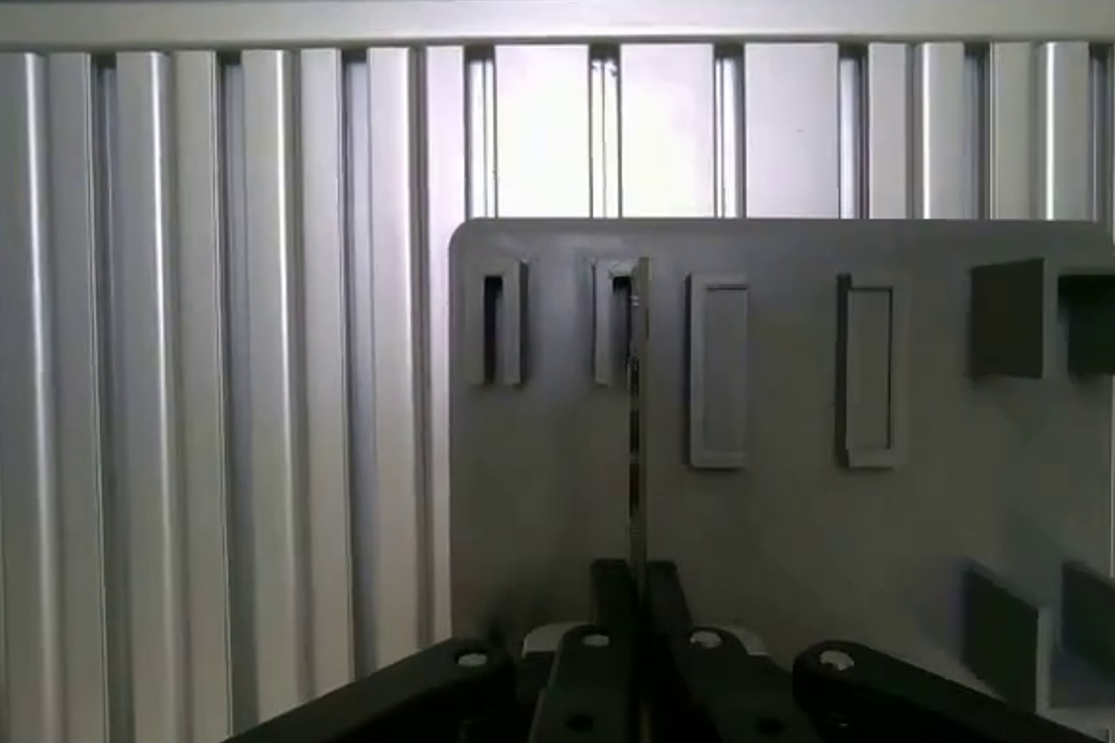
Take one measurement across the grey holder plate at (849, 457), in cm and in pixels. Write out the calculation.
Physical size: about 20.7 cm
Edge pixels: (451, 462), (1109, 475)
Apparent size = sqrt((1109 - 451)^2 + (475 - 462)^2) = 658 px
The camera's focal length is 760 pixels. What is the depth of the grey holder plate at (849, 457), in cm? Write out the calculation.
Distance from the camera = focal length * physical size / apparent size = 760 * 20.7 / 658 = 23.9 cm
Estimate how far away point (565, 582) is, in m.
0.233
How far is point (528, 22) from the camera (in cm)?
23.9
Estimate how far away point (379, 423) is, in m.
0.241
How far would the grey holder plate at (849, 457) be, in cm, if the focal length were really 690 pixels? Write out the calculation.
Distance from the camera = focal length * physical size / apparent size = 690 * 20.7 / 658 = 21.7 cm
